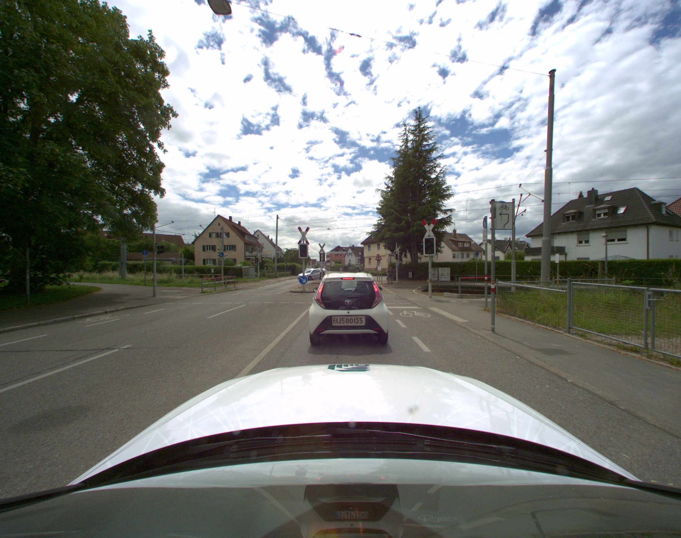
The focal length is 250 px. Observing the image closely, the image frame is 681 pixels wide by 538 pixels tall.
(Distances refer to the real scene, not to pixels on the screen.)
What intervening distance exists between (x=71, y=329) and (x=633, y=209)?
45450 mm

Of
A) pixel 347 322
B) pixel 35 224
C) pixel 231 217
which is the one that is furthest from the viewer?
pixel 231 217

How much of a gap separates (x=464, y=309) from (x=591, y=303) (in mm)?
3449

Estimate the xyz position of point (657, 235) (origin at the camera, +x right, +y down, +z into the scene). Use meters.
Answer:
(32.50, -3.27, 26.51)

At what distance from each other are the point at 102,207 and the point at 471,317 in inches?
582

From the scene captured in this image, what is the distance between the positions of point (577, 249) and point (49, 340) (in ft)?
145

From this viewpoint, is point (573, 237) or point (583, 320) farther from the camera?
point (573, 237)

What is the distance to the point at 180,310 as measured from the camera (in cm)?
1014

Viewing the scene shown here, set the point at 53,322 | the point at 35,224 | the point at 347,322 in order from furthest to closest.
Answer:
the point at 35,224
the point at 53,322
the point at 347,322

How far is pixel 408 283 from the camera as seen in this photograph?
25.5 meters

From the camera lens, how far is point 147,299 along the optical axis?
13.0 metres

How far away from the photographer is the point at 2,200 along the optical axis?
781 cm

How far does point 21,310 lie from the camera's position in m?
9.62

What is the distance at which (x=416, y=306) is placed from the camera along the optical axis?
1062 centimetres

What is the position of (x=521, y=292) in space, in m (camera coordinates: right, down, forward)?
(5.65, 0.79, 8.18)

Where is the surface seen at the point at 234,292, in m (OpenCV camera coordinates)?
(-7.71, 1.72, 17.71)

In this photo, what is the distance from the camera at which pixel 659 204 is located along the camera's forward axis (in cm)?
2823

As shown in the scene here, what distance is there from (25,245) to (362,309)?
16531 mm

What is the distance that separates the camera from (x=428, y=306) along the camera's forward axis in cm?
1033

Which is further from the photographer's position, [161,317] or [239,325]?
[161,317]

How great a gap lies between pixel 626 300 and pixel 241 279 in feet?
109

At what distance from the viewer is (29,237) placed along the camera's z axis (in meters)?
10.2
